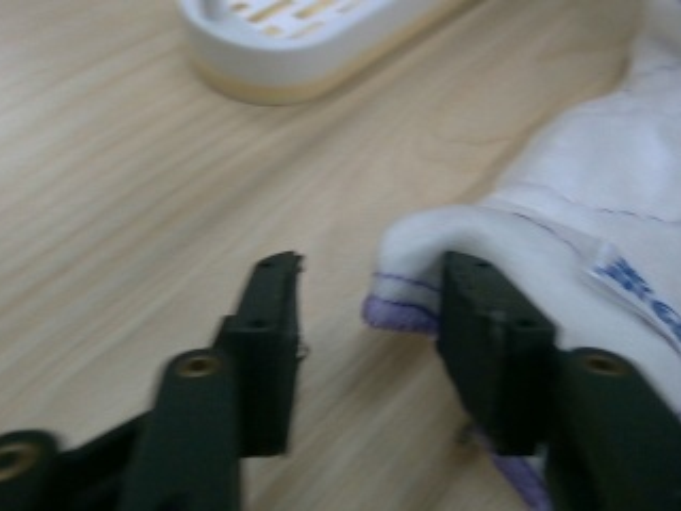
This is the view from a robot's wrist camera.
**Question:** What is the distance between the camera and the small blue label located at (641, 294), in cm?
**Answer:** About 11.0 cm.

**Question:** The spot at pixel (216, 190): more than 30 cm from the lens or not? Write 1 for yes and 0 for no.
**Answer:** 0

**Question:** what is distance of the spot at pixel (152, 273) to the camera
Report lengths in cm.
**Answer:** About 13.5 cm.

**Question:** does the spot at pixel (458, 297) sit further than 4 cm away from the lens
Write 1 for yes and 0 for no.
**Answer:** 1

